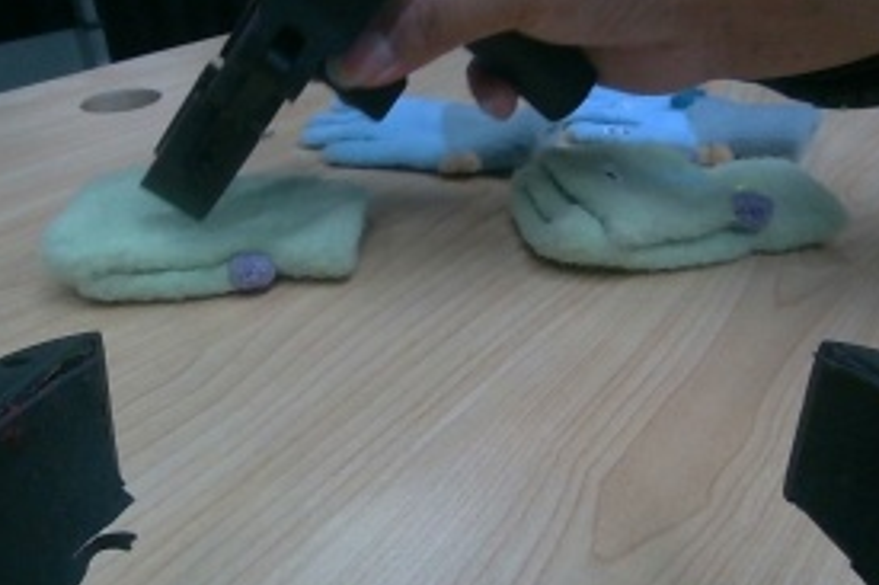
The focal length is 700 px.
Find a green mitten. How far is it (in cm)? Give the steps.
Pixel: (129, 250)
Edge pixels: (46, 234), (359, 234)
Apparent span = 359 − 46 = 313 px
True span ≈ 10.8 cm
Depth = focal length × true span / apparent span = 700 × 10.8 / 313 = 24.2 cm
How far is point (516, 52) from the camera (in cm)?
22.3
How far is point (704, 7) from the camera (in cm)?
19.1
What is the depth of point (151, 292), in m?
0.238
